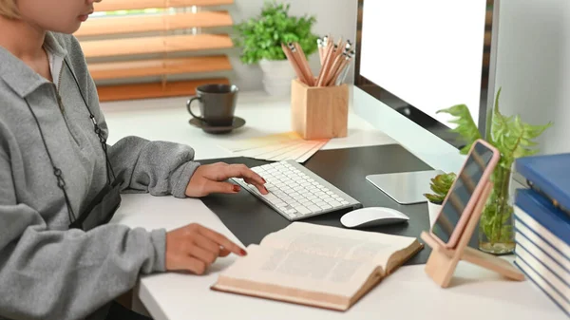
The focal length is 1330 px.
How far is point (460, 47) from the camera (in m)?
2.111
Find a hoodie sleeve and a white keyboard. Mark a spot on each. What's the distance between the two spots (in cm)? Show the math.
Hoodie sleeve: at (139, 150), depth ~ 224.5 cm
White keyboard: at (297, 191), depth ~ 221.8 cm
Offset in the image plane ~ 27.6 cm
Depth offset = 224.5 - 221.8 = 2.7 cm
Straight-line distance = sqrt(offset in the image plane**2 + depth offset**2) = sqrt(27.6**2 + 2.7**2) = 27.7 cm
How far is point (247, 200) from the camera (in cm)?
219.4
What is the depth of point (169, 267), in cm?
187.6
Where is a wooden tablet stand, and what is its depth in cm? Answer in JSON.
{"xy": [465, 253], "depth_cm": 184.5}
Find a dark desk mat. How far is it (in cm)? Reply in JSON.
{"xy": [340, 177], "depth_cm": 233.8}
